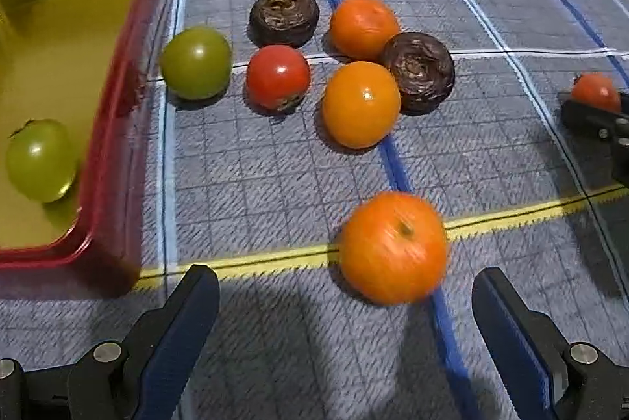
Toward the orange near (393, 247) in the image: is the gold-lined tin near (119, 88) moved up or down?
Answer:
Down
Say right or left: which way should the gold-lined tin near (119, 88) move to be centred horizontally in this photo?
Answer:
Right
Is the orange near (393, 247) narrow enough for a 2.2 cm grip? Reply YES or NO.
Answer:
NO
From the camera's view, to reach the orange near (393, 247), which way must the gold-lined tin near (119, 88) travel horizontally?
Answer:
Right
